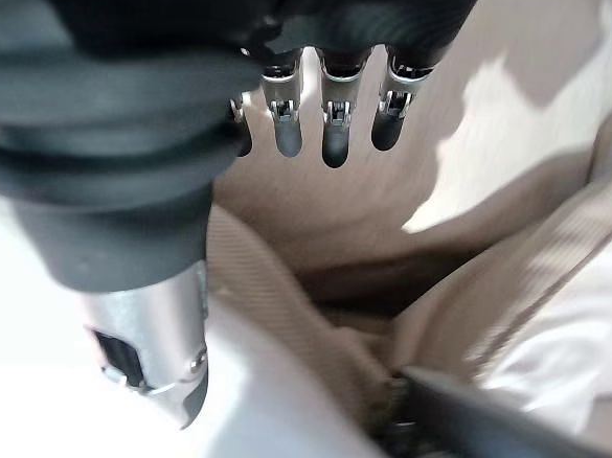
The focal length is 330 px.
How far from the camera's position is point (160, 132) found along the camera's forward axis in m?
0.06

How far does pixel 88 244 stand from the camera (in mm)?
74

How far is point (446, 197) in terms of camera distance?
0.34 m

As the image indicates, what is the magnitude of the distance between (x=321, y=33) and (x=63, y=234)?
0.08m

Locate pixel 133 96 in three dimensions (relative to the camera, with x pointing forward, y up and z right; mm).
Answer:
(56, 22, -29)

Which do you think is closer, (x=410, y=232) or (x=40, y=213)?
(x=40, y=213)

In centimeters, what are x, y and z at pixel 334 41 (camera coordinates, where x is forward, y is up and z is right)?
(8.4, 4.6, 0.7)

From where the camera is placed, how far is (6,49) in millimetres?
49

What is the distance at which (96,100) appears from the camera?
5.4 cm

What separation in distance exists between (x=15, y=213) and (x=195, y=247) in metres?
0.04

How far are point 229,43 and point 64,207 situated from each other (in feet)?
0.15

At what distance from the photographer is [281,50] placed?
0.284 feet

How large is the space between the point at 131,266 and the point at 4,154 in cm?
3.4

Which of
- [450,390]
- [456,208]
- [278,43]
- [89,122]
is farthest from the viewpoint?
[456,208]

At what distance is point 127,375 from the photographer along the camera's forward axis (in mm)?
102

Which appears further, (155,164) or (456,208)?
(456,208)

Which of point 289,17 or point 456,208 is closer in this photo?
point 289,17

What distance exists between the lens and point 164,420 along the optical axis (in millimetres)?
151

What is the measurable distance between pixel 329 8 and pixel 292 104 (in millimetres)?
93

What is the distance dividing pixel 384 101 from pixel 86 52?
12.9 centimetres

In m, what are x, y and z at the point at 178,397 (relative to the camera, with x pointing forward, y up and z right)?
(0.111, -0.059, -0.044)

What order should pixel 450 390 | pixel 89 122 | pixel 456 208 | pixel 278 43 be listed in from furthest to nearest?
pixel 456 208
pixel 450 390
pixel 278 43
pixel 89 122

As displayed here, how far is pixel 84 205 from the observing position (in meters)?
0.07
